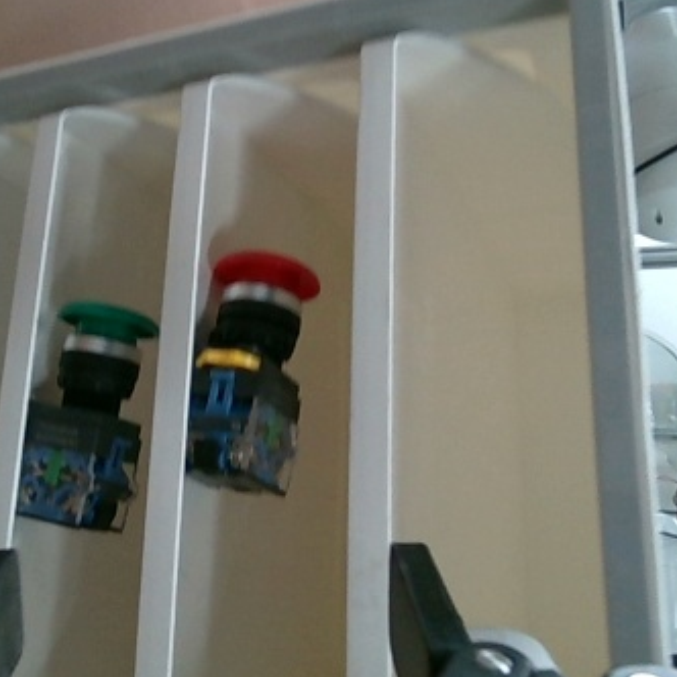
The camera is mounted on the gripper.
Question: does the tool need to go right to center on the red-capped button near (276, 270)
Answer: Yes

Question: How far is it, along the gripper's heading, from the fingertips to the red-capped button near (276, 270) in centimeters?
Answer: 11.1

